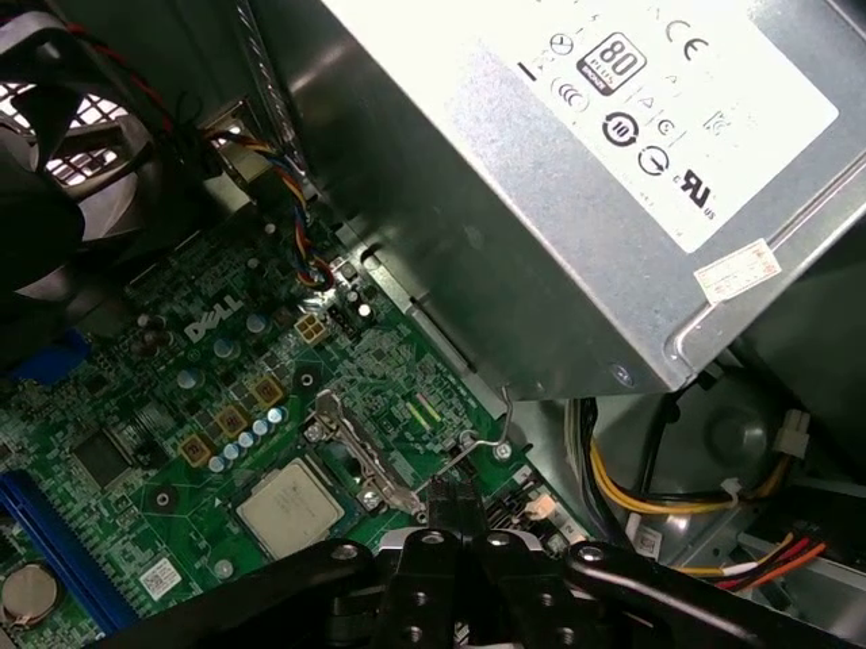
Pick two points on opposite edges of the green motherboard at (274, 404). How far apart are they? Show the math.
Actual size ≈ 15.9 cm
Endpoints: (98, 562), (390, 302)
Size in pixels = sqrt((390 - 98)^2 + (562 - 302)^2) = 391 px
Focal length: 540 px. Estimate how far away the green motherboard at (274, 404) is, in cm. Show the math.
Distance = focal length * actual size / size in pixels = 540 * 15.9 / 391 = 22.0 cm
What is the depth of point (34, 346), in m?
0.171
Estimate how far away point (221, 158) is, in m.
0.207
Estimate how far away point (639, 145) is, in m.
0.097
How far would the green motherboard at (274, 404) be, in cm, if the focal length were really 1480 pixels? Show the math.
Distance = focal length * actual size / size in pixels = 1480 * 15.9 / 391 = 60.2 cm
